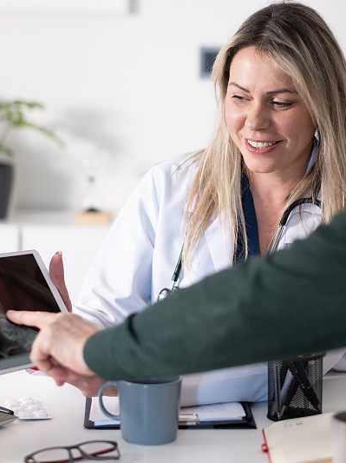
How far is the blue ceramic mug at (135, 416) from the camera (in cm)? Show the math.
Edges: (99, 406), (180, 406)
Real size: about 14.4 cm
Apparent size = 180 - 99 = 81 px
Focal length: about 730 px
Distance from the camera = focal length * real size / apparent size = 730 * 14.4 / 81 = 129.8 cm
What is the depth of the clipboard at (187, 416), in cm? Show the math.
Edges: (84, 413), (253, 413)
Real size: about 32.5 cm
Apparent size = 253 - 84 = 169 px
Distance from the camera = focal length * real size / apparent size = 730 * 32.5 / 169 = 140.4 cm
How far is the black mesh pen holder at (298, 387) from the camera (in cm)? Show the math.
Edges: (295, 358), (295, 418)
Real size: about 11.8 cm
Apparent size = 418 - 358 = 60 px
Distance from the camera = focal length * real size / apparent size = 730 * 11.8 / 60 = 143.6 cm
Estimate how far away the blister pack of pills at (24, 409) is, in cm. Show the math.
Edges: (3, 403), (51, 417)
Real size: about 10.0 cm
Apparent size = sqrt((51 - 3)^2 + (417 - 403)^2) = 50 px
Distance from the camera = focal length * real size / apparent size = 730 * 10.0 / 50 = 146.0 cm
